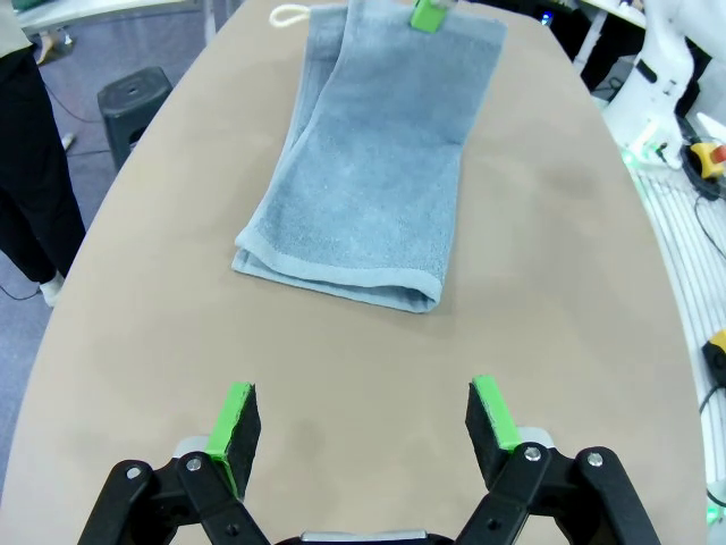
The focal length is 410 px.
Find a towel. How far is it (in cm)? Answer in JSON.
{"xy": [354, 220], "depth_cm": 35.3}
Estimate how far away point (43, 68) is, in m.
2.021
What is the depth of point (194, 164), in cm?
37.6
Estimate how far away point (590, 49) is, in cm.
150.0
